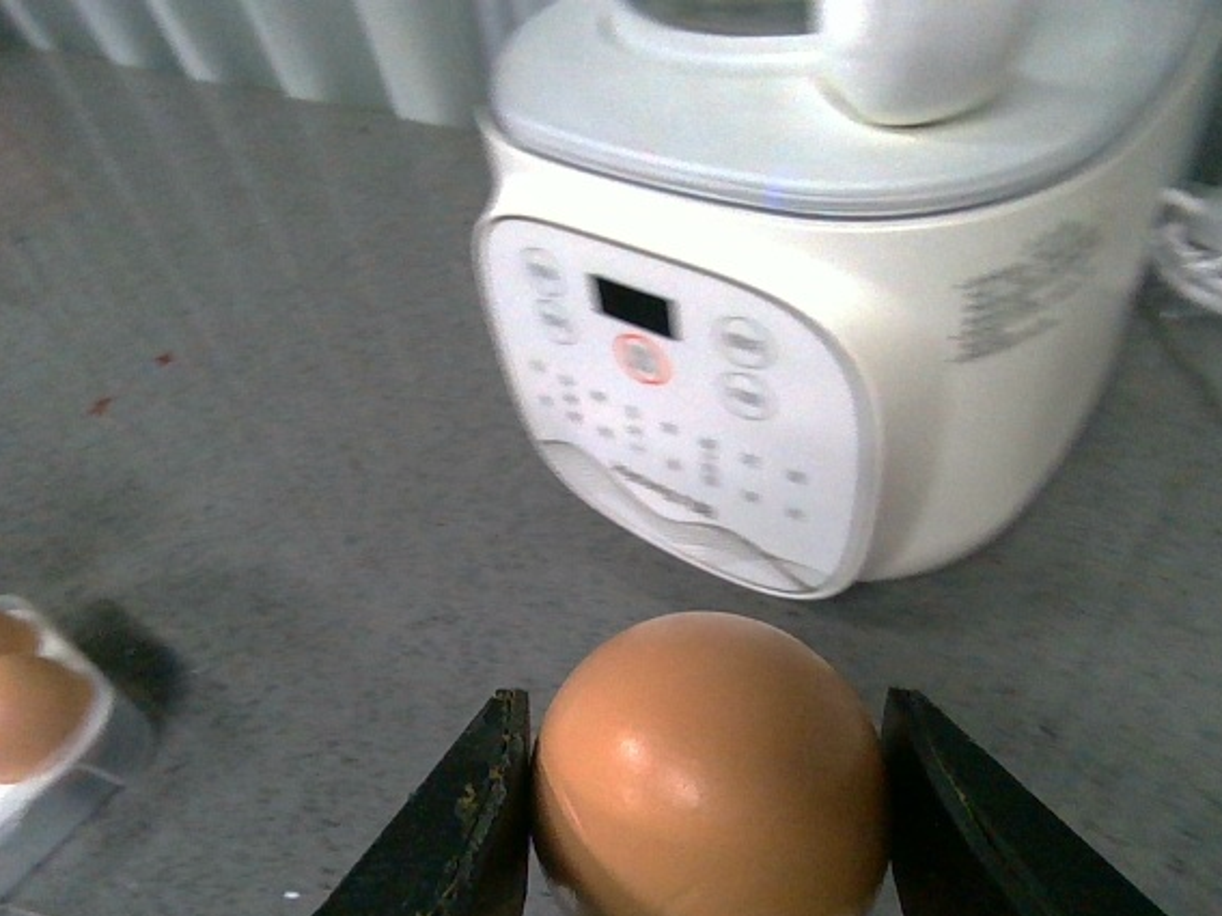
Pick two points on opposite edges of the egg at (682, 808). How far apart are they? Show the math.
Actual span ≈ 3.6 cm
Edge pixels: (535, 808), (886, 808)
Span in pixels = 886 - 535 = 351 px
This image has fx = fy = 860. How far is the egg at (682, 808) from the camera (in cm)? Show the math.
Distance from the camera = focal length * actual span / span in pixels = 860 * 3.6 / 351 = 8.8 cm
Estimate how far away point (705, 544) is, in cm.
31.1
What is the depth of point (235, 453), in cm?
44.8
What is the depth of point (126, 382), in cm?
50.8
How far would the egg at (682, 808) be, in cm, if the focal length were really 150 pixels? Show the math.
Distance from the camera = focal length * actual span / span in pixels = 150 * 3.6 / 351 = 1.5 cm
